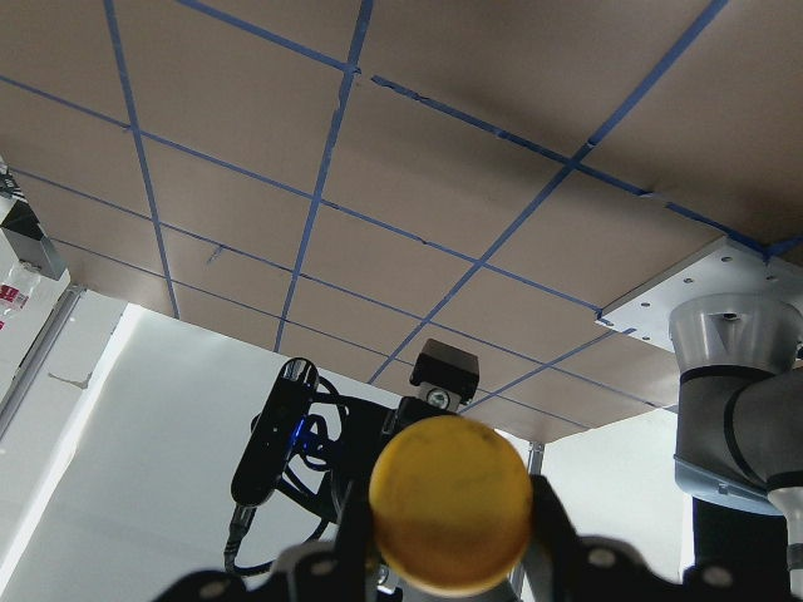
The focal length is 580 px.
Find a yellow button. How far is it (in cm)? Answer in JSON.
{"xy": [449, 494], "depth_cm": 13.8}
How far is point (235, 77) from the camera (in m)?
0.606
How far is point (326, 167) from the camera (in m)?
0.704
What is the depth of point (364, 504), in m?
0.140
